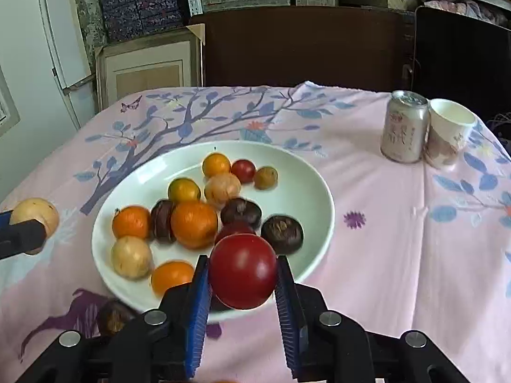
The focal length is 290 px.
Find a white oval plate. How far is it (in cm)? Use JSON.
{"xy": [302, 194], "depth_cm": 31.7}
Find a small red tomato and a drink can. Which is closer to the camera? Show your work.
Small red tomato: pixel (243, 272), depth ≈ 11.1 cm
Drink can: pixel (406, 121), depth ≈ 32.8 cm
Compare the depths: 11.1 < 32.8
Answer: small red tomato
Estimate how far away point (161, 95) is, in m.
0.649
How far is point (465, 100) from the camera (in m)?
0.808
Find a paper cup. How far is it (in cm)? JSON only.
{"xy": [450, 121], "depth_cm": 28.8}
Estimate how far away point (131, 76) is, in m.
1.269
